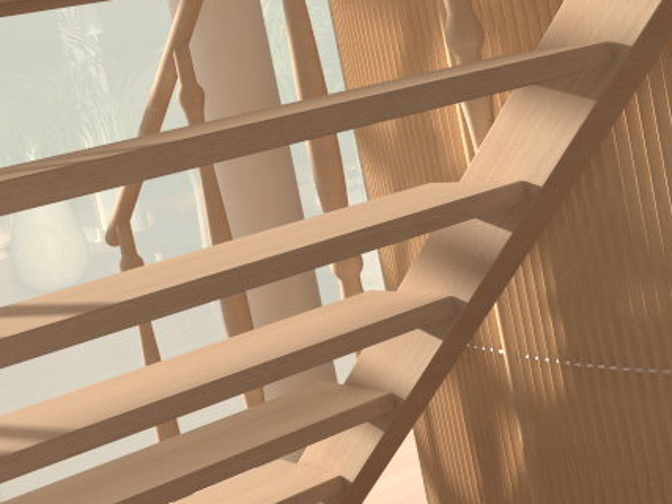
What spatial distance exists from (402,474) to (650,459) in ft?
8.28

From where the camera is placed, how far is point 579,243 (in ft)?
6.74

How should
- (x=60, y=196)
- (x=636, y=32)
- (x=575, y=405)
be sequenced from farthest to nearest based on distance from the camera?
(x=575, y=405), (x=636, y=32), (x=60, y=196)

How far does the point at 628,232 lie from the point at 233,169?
133 cm

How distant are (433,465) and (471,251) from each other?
2.65ft

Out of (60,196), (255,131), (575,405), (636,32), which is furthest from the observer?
(575,405)

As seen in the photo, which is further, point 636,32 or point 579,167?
point 579,167

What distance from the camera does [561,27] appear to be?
5.65ft

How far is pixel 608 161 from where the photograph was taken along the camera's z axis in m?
1.96

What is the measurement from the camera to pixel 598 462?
215cm

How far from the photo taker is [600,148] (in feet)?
6.47

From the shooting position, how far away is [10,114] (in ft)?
15.3

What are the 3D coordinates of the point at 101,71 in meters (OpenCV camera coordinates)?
(-0.79, -0.61, 4.83)

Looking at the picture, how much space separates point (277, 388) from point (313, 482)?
2.47 ft

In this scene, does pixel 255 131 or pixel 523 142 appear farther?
pixel 523 142

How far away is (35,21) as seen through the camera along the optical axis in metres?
4.70

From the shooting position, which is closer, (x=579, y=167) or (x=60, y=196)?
(x=60, y=196)

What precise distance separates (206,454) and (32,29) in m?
2.86

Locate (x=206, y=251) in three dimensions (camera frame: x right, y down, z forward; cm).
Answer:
(-16, 0, 181)

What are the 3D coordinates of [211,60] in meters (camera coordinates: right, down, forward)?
(-0.27, -0.42, 3.08)

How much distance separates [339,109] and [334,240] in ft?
0.93

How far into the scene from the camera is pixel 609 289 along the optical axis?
2024 mm

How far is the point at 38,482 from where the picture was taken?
4.76 m
